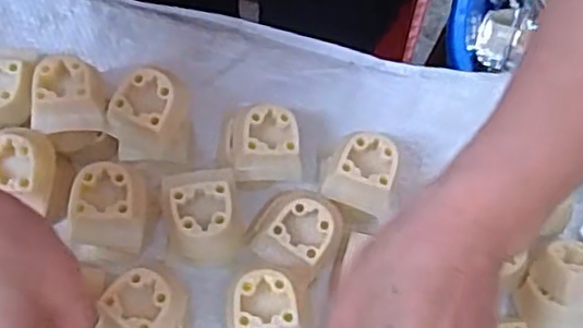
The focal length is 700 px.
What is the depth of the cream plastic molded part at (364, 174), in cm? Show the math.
Opposite edges: (371, 131), (371, 215)
Real size ≈ 4.7 cm
Size in pixels = 215 − 131 = 84 px
Depth = focal length × real size ÷ size in pixels = 700 × 4.7 ÷ 84 = 39.2 cm
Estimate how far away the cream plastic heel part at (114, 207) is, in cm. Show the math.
Opposite edges: (109, 161), (109, 248)
Real size ≈ 4.6 cm
Size in pixels = 248 − 161 = 87 px
Depth = focal length × real size ÷ size in pixels = 700 × 4.6 ÷ 87 = 37.0 cm
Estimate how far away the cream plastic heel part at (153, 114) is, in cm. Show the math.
Opposite edges: (147, 66), (147, 160)
Real size ≈ 5.2 cm
Size in pixels = 160 − 66 = 94 px
Depth = focal length × real size ÷ size in pixels = 700 × 5.2 ÷ 94 = 38.7 cm
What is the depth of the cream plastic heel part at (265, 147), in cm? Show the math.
Opposite edges: (220, 147), (299, 146)
Real size ≈ 4.5 cm
Size in pixels = √((299 − 220)² + (147 − 146)²) = 79 px
Depth = focal length × real size ÷ size in pixels = 700 × 4.5 ÷ 79 = 39.9 cm
